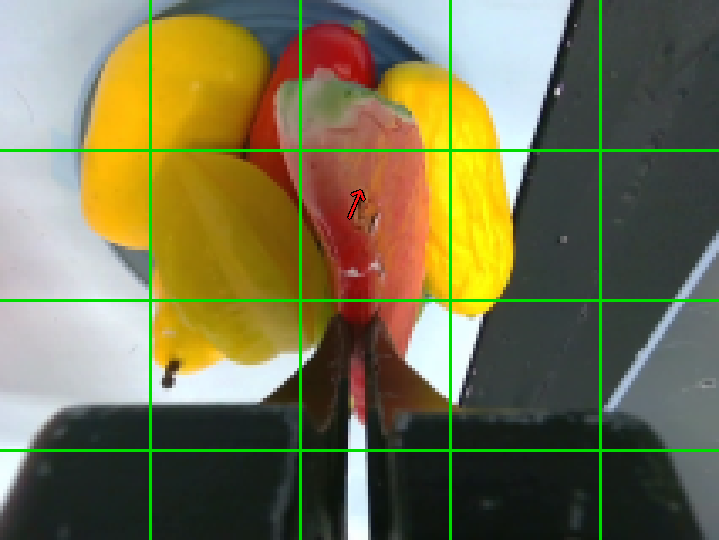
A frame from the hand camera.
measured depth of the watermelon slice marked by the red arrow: 11 centimetres.
